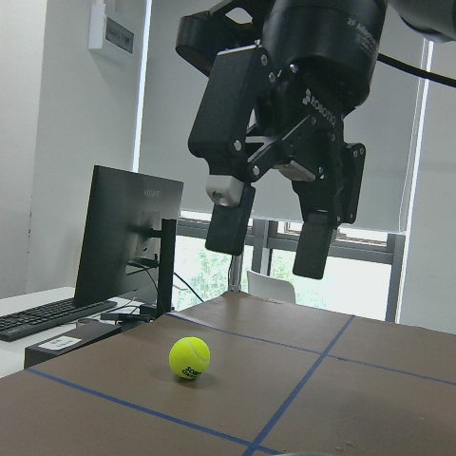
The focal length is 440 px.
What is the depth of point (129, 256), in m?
1.150
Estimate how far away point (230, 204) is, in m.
0.243
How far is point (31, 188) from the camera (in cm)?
215.3
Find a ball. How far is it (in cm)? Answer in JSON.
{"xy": [190, 353], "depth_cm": 72.3}
